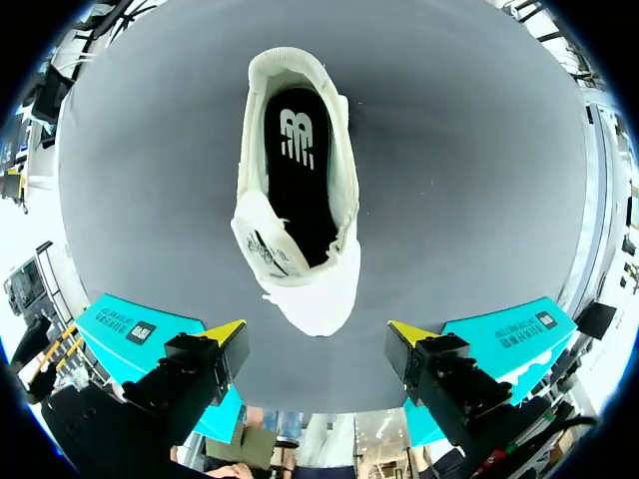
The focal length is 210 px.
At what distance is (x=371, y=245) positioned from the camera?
0.810 ft

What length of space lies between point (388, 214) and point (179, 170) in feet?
0.89

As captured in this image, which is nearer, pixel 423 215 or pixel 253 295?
pixel 423 215

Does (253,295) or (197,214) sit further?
(253,295)

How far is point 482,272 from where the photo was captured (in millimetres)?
254

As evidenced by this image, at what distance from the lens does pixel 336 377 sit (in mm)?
344

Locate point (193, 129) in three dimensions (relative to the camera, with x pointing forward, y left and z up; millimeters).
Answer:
(203, 158, 146)

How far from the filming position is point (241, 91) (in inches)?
7.36

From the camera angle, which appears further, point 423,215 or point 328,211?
point 423,215

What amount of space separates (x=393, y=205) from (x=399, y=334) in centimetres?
16.9

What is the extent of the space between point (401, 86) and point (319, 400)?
22.91 inches

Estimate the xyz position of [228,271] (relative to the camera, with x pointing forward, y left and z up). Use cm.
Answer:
(27.0, 12.4, -3.8)

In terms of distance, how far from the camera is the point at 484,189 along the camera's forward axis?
21.1 centimetres

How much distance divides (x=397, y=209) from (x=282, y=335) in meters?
0.25

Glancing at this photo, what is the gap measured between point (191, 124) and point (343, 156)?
0.21m

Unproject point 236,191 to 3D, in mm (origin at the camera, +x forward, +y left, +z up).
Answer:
(231, 97, 63)

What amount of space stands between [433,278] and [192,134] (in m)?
0.38

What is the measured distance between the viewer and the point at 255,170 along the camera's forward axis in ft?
0.50

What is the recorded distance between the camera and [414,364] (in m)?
0.07

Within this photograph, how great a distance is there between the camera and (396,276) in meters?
0.26

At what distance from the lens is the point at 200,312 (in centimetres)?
30.3

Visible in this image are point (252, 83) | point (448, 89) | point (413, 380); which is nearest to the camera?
point (413, 380)

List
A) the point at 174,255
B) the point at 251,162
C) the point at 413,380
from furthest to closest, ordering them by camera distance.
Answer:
1. the point at 174,255
2. the point at 251,162
3. the point at 413,380
